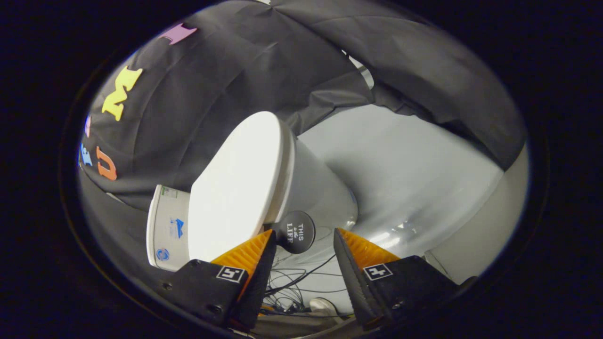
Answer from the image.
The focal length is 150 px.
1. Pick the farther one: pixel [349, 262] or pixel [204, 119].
pixel [204, 119]
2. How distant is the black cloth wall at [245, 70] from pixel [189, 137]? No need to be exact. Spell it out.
five hundred sixty millimetres
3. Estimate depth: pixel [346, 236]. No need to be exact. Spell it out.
one hundred twenty-three millimetres
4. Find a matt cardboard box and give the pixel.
matt cardboard box not found
